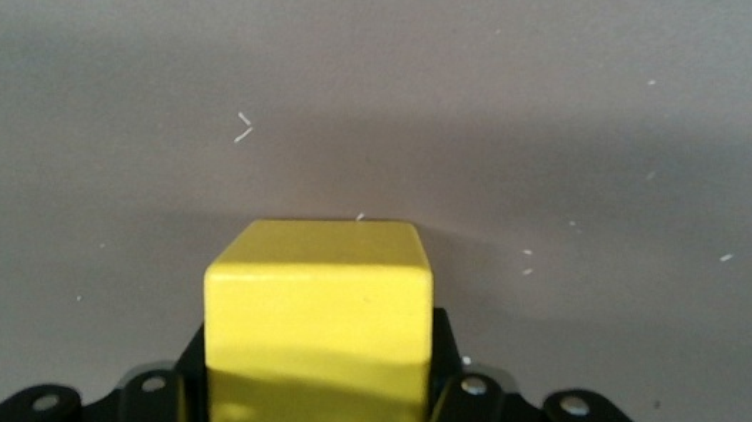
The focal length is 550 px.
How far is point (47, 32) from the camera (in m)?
0.158
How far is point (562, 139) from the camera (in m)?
0.158
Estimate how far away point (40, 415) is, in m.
0.104
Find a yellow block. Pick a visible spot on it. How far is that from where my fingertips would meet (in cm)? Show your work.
Where the fingertips would meet: at (332, 338), depth: about 16.4 cm
Yellow block: at (318, 305), depth: about 12.2 cm
Forward = object depth - fingertip depth = 12.2 - 16.4 = -4.2 cm
Right of the fingertips: about 0.0 cm
Down from the fingertips: about -2.2 cm
Straight-line distance = sqrt(forward^2 + right^2 + down^2) = sqrt((-4.2)^2 + 0.0^2 + (-2.2)^2) = 4.7 cm
